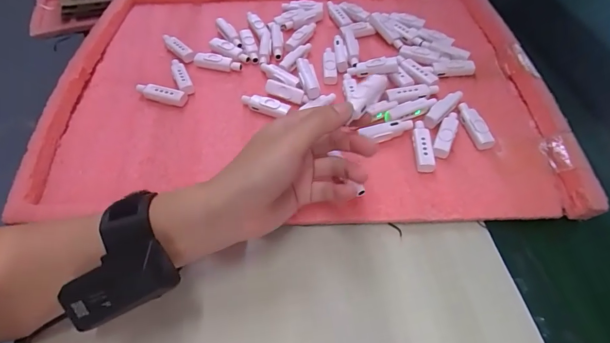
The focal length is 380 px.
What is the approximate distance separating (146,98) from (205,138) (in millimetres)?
87

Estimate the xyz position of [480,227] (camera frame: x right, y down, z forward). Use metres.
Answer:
(0.152, 0.048, 0.327)

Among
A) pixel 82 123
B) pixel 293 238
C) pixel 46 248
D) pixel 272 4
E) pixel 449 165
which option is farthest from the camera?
pixel 272 4

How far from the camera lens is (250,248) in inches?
12.25

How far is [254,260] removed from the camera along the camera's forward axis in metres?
0.31

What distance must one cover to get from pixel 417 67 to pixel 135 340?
0.38m

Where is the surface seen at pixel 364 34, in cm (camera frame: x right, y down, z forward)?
(7.6, -17.3, 47.6)

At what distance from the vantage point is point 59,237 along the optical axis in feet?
0.86

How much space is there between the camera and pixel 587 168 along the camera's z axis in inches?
13.28

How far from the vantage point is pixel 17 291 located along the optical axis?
0.830ft

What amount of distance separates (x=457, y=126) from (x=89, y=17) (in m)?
1.02

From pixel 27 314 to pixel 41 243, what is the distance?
4.8 cm

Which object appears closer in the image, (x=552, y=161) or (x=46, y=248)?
(x=46, y=248)

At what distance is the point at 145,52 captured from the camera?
46.5 centimetres

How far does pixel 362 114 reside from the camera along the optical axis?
0.29 m

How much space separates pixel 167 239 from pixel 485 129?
29.9 centimetres

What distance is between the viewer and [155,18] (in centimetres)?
52.4

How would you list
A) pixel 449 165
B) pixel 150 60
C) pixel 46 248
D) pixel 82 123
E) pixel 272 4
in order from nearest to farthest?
1. pixel 46 248
2. pixel 449 165
3. pixel 82 123
4. pixel 150 60
5. pixel 272 4

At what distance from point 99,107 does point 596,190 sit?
1.610ft

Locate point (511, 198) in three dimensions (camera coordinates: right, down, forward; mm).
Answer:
(181, 24, 331)

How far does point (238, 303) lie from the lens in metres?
0.29

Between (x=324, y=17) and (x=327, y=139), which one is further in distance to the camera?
(x=324, y=17)

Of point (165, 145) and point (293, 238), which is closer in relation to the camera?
point (293, 238)
